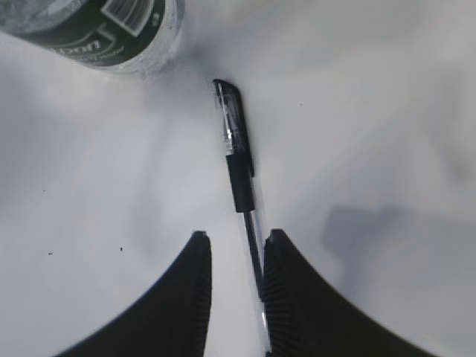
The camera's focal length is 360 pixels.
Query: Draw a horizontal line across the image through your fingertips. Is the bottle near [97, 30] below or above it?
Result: The bottle near [97, 30] appears above the fingertips in the image.
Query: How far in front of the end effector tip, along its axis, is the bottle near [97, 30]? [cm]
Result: Around 4.1 cm to go.
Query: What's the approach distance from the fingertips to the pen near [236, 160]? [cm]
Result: Around 6.9 cm to go.
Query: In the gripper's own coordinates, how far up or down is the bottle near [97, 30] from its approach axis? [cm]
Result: It's 6.3 cm up.
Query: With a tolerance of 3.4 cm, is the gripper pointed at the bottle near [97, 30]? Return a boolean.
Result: false
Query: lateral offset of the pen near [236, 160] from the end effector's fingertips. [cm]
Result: From here, 0.2 cm right.
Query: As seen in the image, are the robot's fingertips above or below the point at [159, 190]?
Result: The robot's fingertips appear below the point at [159, 190] in the image.
